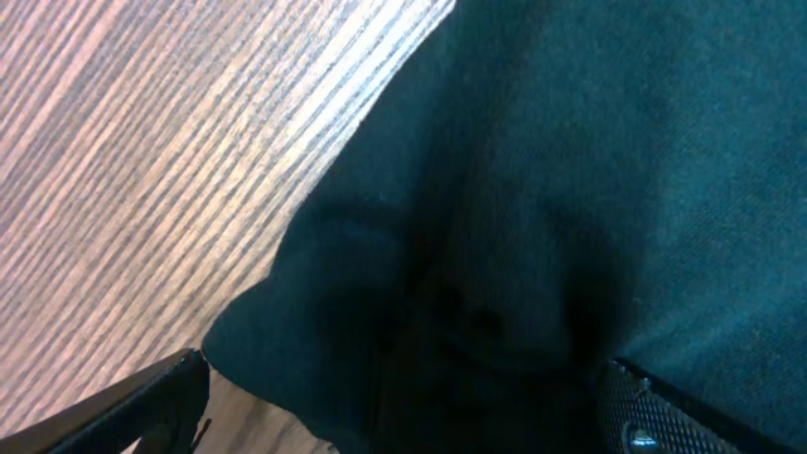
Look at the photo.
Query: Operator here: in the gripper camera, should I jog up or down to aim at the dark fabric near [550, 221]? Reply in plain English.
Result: Looks like up.
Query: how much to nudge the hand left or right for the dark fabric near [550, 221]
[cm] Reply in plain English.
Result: Roughly 3.4 centimeters to the right.
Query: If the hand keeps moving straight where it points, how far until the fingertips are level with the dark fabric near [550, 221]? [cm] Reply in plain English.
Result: 1.4 centimeters along the approach axis.
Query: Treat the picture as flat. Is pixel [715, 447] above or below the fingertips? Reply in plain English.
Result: In the picture, pixel [715, 447] is below the fingertips.
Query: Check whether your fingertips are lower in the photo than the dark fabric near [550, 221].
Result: Yes.
